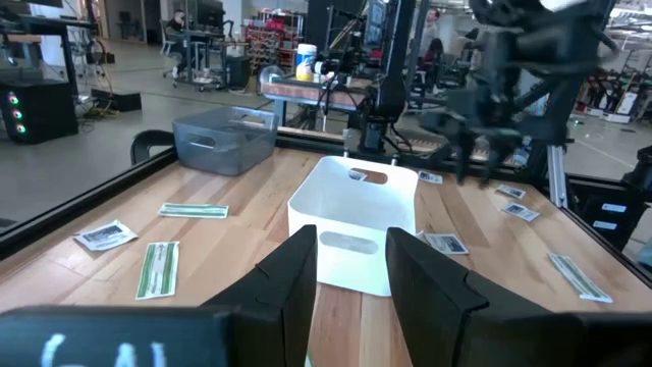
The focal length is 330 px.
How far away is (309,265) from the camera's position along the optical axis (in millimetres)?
80

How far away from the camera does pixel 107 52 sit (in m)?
4.50

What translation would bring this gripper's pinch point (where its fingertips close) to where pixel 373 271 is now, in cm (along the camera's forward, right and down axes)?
(22.1, 3.5, 6.5)

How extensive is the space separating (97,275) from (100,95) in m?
4.09

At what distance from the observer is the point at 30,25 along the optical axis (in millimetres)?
3326

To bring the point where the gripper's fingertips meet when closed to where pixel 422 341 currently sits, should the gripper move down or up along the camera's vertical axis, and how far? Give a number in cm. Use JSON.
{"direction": "down", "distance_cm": 1.7}

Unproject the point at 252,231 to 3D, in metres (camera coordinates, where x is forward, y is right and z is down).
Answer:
(0.431, -0.099, 0.058)

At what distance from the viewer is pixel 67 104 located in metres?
3.14

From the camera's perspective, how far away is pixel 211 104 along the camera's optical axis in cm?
395.9

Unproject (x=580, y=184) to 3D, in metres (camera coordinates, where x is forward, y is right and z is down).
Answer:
(0.705, 0.544, -0.007)

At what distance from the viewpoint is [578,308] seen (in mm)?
360

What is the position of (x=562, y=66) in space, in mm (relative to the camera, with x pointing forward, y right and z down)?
(377, 271, -139)

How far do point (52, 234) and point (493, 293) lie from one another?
476 millimetres

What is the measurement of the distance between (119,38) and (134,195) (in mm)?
5399

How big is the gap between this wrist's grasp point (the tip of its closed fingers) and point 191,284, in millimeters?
278

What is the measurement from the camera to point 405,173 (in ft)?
1.51

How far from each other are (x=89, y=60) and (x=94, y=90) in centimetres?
84.6

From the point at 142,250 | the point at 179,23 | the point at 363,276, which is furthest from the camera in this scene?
the point at 179,23

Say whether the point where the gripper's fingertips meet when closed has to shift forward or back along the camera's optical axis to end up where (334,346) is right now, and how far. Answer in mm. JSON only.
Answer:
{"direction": "forward", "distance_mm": 172}

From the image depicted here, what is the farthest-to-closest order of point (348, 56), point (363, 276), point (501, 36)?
1. point (348, 56)
2. point (501, 36)
3. point (363, 276)

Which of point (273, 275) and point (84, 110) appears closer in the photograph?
point (273, 275)

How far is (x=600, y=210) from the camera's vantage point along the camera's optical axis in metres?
0.71

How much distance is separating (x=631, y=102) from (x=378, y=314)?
5043 mm

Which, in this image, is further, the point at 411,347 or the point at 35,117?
the point at 35,117

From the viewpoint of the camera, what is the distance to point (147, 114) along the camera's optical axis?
152.25 inches

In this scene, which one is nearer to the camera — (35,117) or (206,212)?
(206,212)

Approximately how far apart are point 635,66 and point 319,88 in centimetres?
409.9
